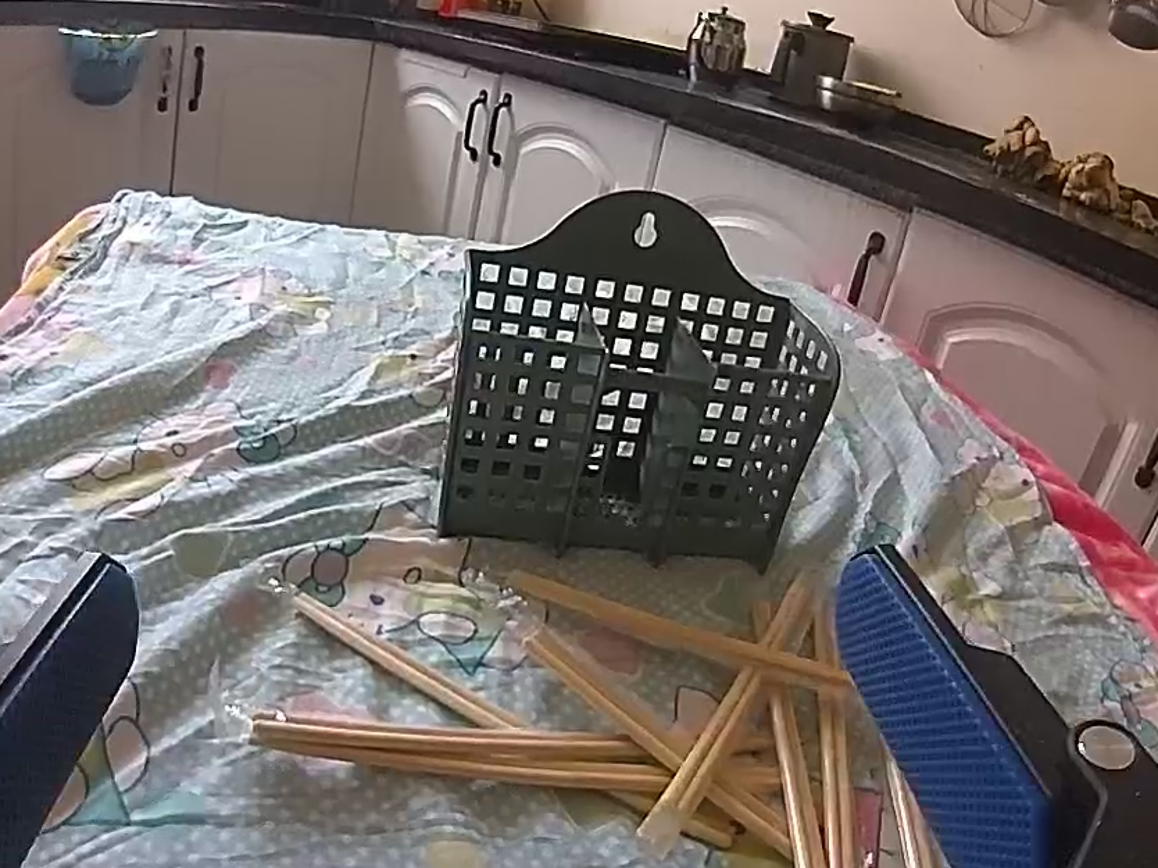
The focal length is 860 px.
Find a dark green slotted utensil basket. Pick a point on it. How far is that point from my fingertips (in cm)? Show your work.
Where the fingertips would meet: pixel (472, 559), depth ≈ 13.1 cm
Dark green slotted utensil basket: pixel (636, 409), depth ≈ 39.2 cm
Forward = object depth − fingertip depth = 39.2 − 13.1 = 26.1 cm
Right of the fingertips ≈ 7.6 cm
Down from the fingertips ≈ -0.1 cm
Straight-line distance = √(forward² + right² + down²) = √(26.1² + 7.6² + (-0.1)²) = 27.2 cm
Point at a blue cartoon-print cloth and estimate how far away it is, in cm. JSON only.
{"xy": [143, 450], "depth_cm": 40.9}
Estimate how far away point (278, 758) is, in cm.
25.8
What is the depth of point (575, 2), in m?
2.009
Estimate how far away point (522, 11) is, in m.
2.023
